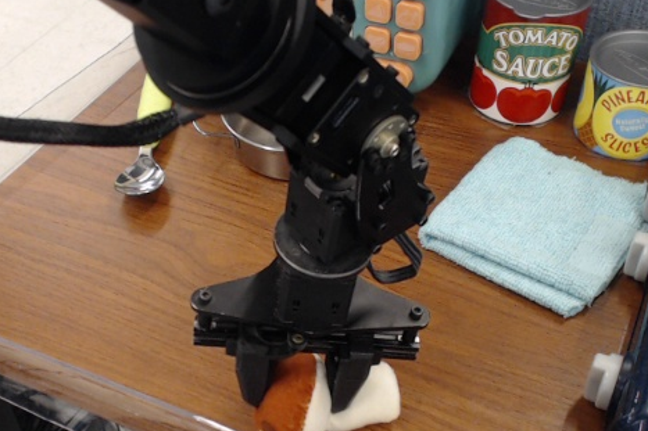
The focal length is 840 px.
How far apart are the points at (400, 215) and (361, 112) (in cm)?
6.5
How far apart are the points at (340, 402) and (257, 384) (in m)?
0.041
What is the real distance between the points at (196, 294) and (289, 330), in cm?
4.2
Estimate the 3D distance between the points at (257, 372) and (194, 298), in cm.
4.5
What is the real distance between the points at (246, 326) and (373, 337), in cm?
5.6
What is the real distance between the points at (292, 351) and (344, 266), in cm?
7.4
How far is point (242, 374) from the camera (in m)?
0.376
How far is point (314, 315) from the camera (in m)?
0.348
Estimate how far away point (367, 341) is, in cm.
37.1
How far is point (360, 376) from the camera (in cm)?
37.7
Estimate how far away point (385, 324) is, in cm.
36.1
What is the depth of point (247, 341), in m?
0.364
